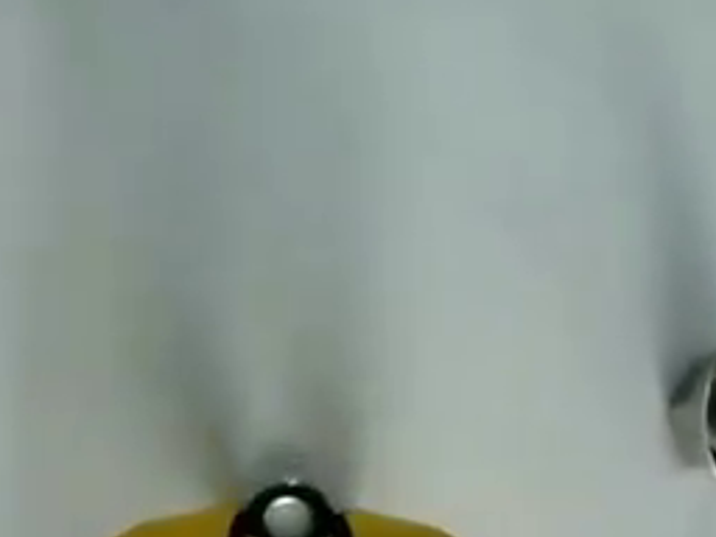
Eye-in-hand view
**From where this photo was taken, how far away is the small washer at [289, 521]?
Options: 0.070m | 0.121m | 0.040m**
0.121m

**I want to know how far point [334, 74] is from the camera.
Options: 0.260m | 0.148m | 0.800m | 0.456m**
0.148m

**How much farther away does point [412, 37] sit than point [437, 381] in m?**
0.021m

